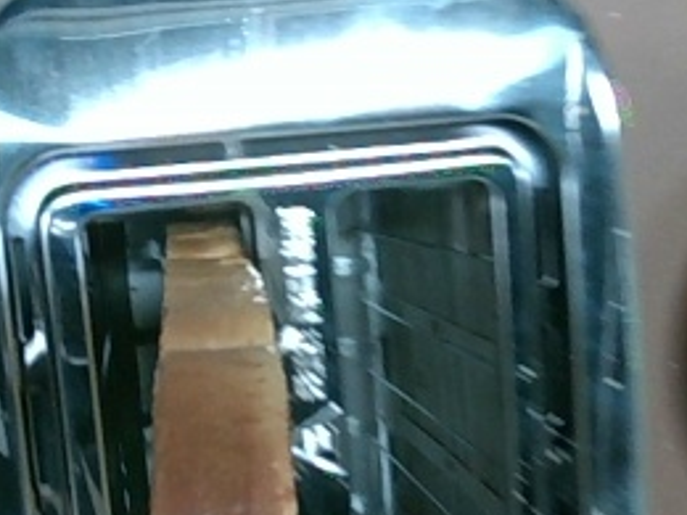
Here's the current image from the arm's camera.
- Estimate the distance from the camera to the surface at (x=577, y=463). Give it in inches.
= 9.1
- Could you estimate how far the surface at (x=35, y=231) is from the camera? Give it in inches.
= 7.9
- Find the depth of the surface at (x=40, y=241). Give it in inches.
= 7.9
